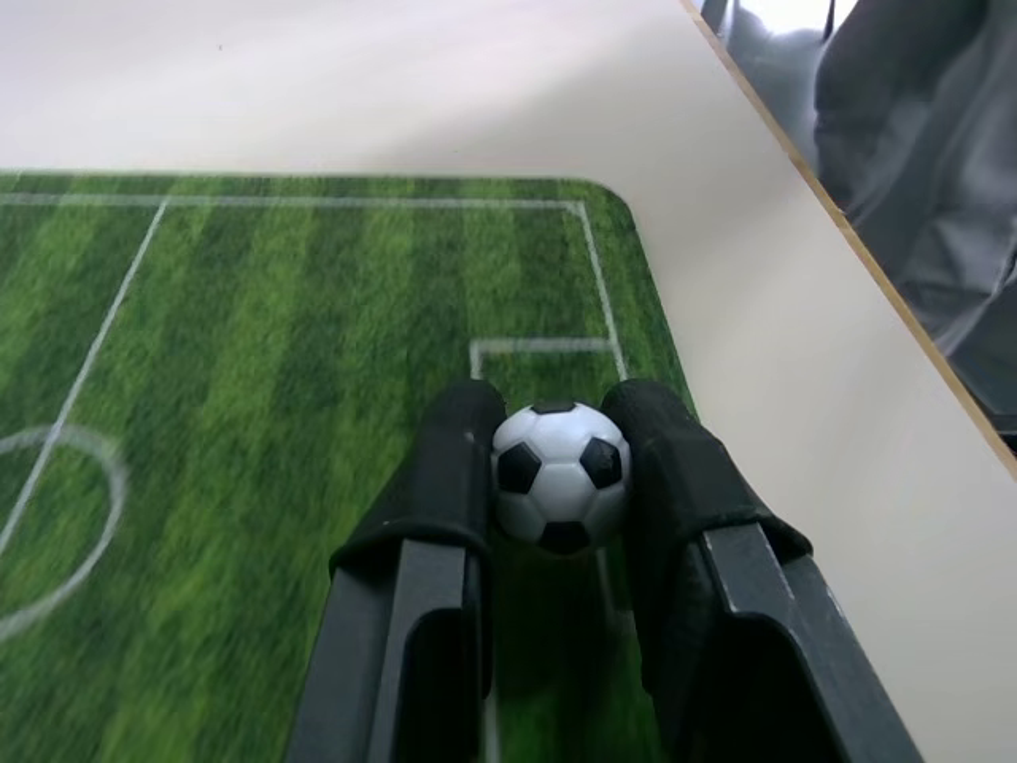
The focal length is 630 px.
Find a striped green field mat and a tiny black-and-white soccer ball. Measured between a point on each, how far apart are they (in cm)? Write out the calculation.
Striped green field mat: at (288, 364), depth ≈ 12.6 cm
Tiny black-and-white soccer ball: at (558, 474), depth ≈ 7.9 cm
Offset in the image plane ≈ 5.3 cm
Depth offset = 12.6 - 7.9 = 4.7 cm
Straight-line distance = √(offset in the image plane² + depth offset²) = √(5.3² + 4.7²) = 7.1 cm
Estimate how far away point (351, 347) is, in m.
0.13
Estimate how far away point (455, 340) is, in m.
0.13
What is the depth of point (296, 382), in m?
0.12
